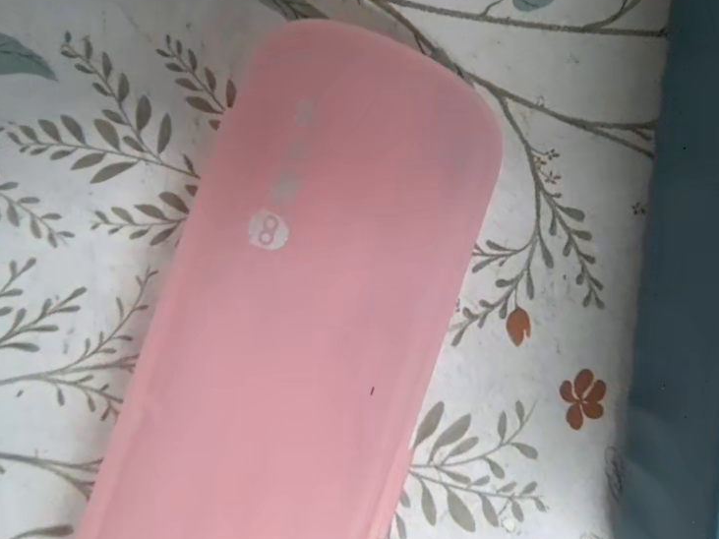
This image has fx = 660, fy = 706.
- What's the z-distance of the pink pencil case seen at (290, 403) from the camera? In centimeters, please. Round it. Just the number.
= 19
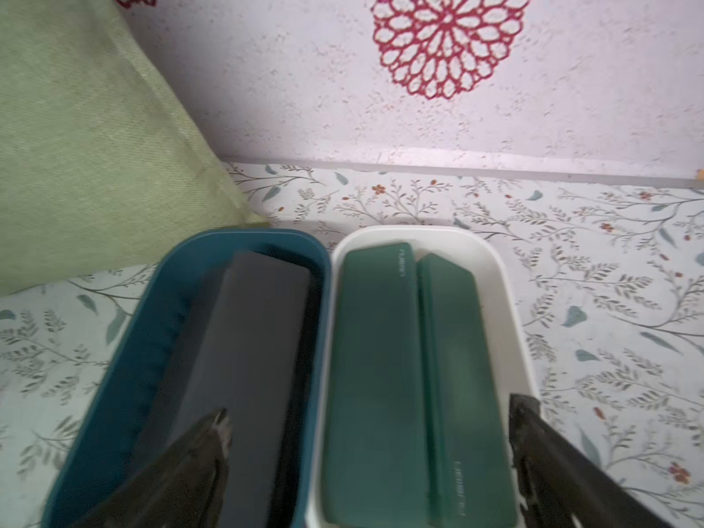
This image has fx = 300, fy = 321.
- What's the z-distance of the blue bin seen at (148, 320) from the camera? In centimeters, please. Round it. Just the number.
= 28
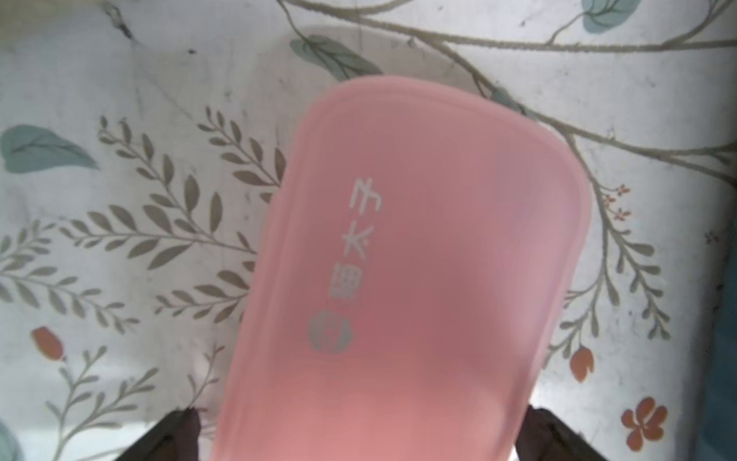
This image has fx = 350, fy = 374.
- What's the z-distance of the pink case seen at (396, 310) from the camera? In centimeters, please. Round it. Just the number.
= 9
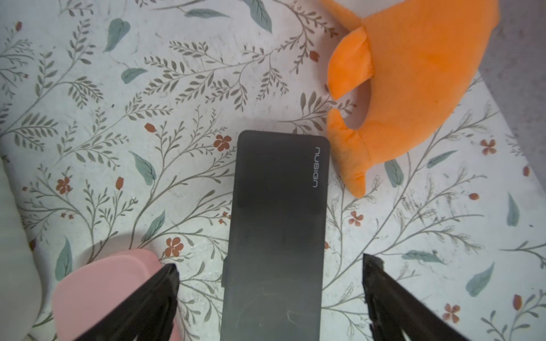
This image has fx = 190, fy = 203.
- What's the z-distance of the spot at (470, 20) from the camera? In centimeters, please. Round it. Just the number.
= 10
